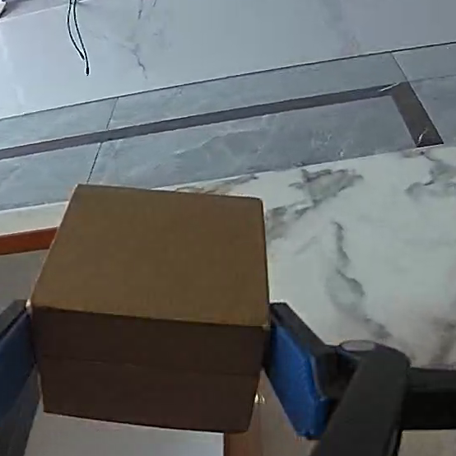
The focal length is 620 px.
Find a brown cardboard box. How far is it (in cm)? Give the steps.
Pixel: (150, 303)
Edges: (31, 297), (267, 318)
Size in the image = √((267 - 31)² + (318 - 297)²) = 237 px
Actual size ≈ 5.0 cm
Distance from the camera = focal length × actual size / size in the image = 620 × 5.0 / 237 = 13.1 cm
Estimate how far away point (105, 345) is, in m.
0.130
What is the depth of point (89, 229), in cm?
15.0
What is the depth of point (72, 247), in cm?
14.4
